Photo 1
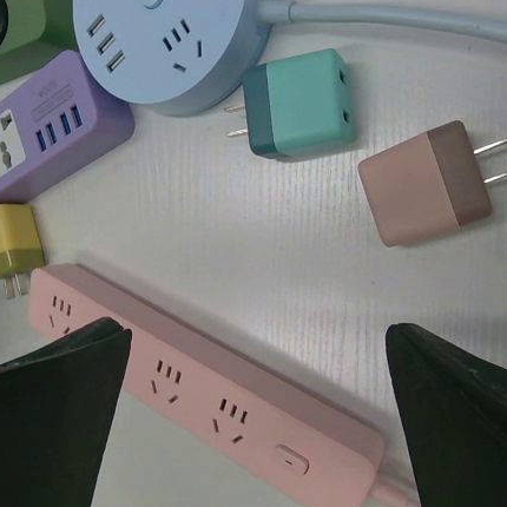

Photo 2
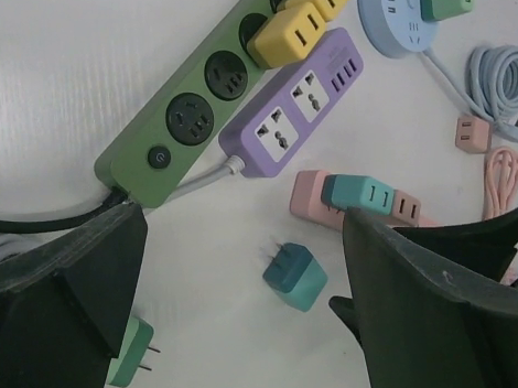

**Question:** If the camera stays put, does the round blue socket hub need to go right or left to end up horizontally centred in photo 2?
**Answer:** left

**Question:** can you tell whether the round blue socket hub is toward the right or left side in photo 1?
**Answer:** left

